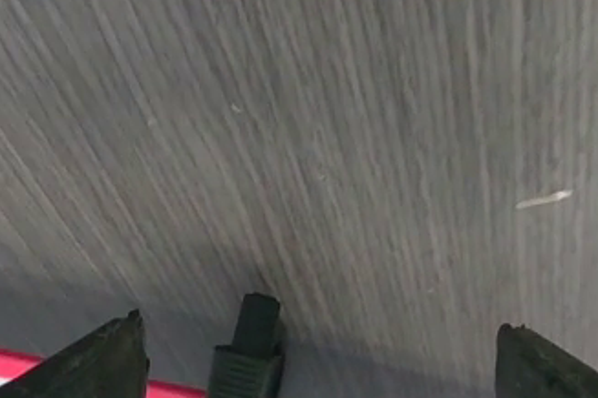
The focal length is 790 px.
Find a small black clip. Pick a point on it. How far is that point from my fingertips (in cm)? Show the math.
Where the fingertips would meet: at (319, 335), depth ≈ 14.9 cm
Small black clip: at (249, 362), depth ≈ 17.8 cm
Ahead = object depth - fingertip depth = 17.8 - 14.9 = 2.9 cm
Right of the fingertips ≈ -1.6 cm
Down from the fingertips ≈ 1.0 cm
Total distance = √(ahead² + right² + down²) = √(2.9² + (-1.6)² + 1.0²) = 3.5 cm
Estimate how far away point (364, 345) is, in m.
0.210
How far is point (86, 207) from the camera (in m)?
0.185
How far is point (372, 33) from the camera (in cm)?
13.4
